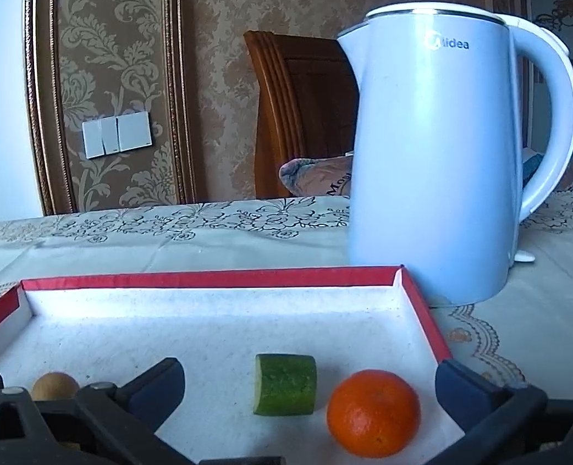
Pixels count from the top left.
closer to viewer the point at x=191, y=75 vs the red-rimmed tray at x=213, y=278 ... The red-rimmed tray at x=213, y=278
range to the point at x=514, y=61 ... 268mm
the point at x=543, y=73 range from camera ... 279mm
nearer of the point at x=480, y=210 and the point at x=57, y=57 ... The point at x=480, y=210
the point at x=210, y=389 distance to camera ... 219mm
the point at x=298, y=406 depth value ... 186mm
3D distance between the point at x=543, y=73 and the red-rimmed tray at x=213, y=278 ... 318mm
